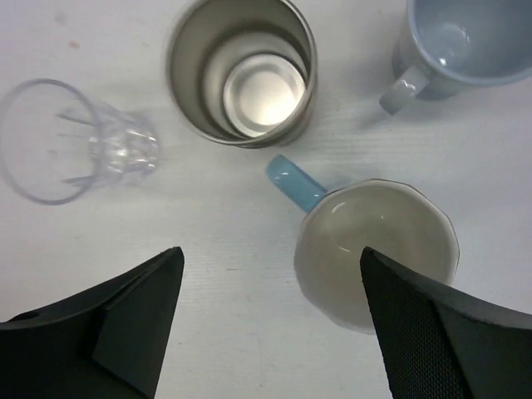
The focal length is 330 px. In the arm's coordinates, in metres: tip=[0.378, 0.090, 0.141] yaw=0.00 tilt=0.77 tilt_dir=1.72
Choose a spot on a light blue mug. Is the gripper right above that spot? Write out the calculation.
Light blue mug: at (457, 46)
Spot straight below the gripper: (294, 208)
Gap right in the image ≈ 0.121 m
Gap up in the image ≈ 0.123 m
Image right, in the arm's axes = (cos(yaw), sin(yaw)) = (cos(0.00), sin(0.00)) = (1.000, 0.000)
Image up, in the arm's axes = (-sin(yaw), cos(yaw)) = (0.000, 1.000)
Move = gap right × image right + gap up × image up = 0.121 × (1.000, 0.000) + 0.123 × (0.000, 1.000) = (0.121, 0.123) m
Goal = tip + move = (0.378, 0.090) + (0.121, 0.123) = (0.499, 0.213) m
Length of the move = √(0.121² + 0.123²) = 0.173 m
Lined up (within 0.02 m)? 0.173 ≥ 0.02, so no
